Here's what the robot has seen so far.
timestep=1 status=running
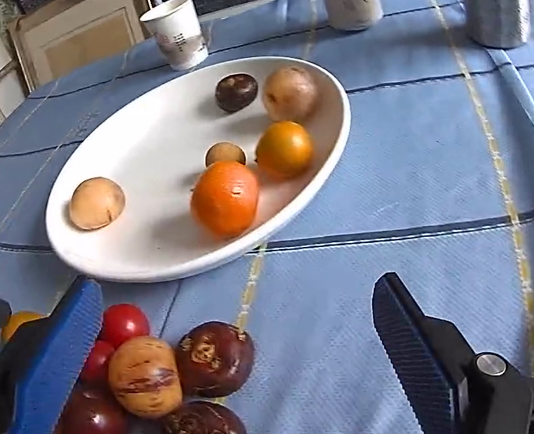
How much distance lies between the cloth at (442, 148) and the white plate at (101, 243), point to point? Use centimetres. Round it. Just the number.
26
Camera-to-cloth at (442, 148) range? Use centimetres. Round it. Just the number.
27
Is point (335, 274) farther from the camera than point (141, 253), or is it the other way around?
point (141, 253)
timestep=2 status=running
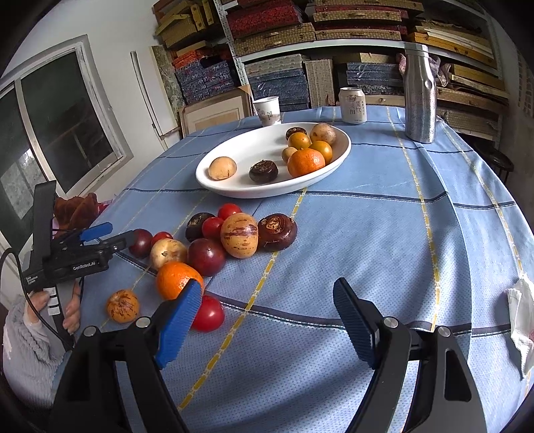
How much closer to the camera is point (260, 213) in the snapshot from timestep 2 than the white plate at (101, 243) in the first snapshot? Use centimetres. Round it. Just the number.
5
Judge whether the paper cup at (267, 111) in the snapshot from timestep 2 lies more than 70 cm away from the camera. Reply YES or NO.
NO
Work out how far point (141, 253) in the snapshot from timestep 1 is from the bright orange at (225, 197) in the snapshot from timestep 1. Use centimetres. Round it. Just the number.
9
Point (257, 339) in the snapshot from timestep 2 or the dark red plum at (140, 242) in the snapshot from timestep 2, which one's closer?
point (257, 339) in the snapshot from timestep 2
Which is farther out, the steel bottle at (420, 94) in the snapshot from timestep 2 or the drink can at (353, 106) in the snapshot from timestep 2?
drink can
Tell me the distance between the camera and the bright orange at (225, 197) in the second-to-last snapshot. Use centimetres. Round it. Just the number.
24
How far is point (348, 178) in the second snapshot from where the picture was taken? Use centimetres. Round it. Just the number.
27
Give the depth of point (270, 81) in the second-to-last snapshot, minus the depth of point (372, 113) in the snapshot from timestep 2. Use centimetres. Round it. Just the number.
-13
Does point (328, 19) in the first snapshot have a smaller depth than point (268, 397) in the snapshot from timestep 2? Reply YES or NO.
NO
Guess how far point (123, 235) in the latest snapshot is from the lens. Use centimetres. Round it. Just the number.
20
